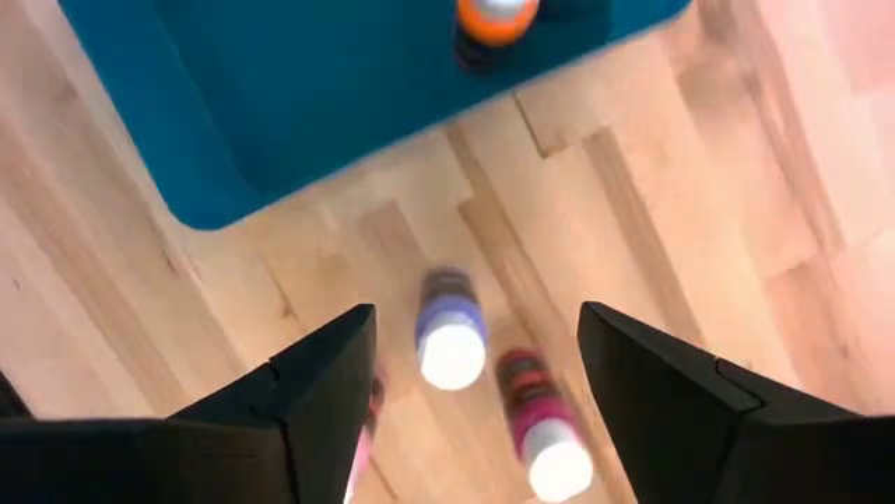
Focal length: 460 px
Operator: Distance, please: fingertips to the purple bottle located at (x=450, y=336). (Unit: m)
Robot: 0.075
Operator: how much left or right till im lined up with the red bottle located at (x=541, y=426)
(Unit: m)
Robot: right: 0.034
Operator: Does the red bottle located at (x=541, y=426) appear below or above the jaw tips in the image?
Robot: Below.
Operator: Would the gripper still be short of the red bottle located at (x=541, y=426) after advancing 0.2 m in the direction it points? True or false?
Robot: False.
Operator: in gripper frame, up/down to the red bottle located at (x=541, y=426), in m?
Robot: down: 0.092
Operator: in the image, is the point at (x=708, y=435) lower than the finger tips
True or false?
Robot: True.
